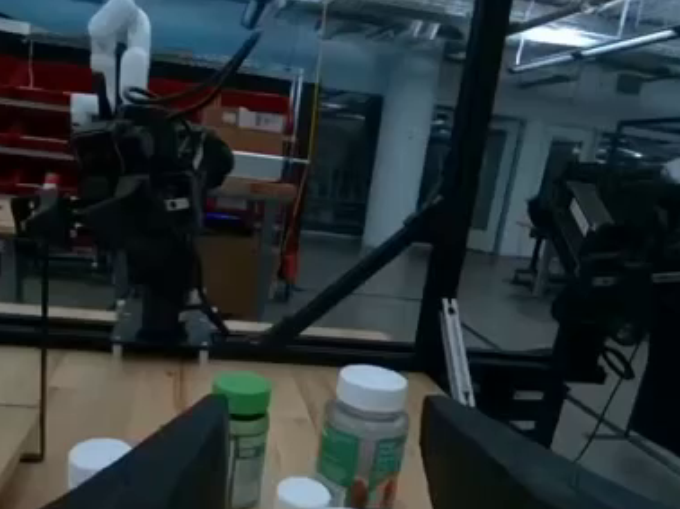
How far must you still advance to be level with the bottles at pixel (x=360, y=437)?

~0.244m

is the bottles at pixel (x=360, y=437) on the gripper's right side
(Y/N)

Y

